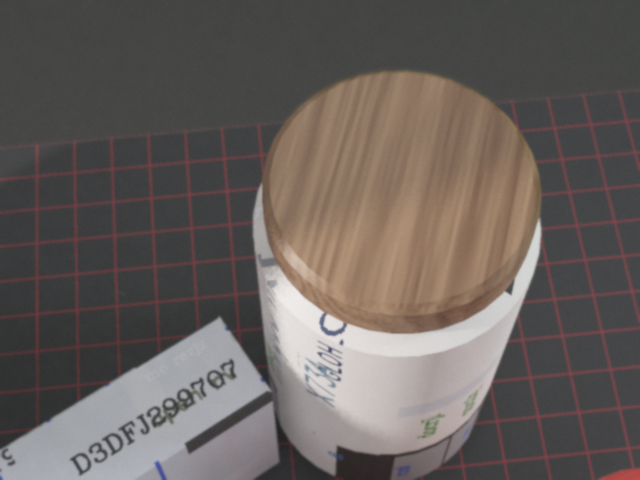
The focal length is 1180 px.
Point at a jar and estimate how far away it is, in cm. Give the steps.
Pixel: (391, 268)
Edge pixels: (258, 275), (531, 275)
Apparent size = 531 - 258 = 273 px
Actual size ≈ 6.7 cm
Depth = focal length * actual size / apparent size = 1180 * 6.7 / 273 = 29.0 cm
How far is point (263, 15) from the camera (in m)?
1.282
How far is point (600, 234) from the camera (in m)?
0.428
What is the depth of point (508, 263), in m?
0.266
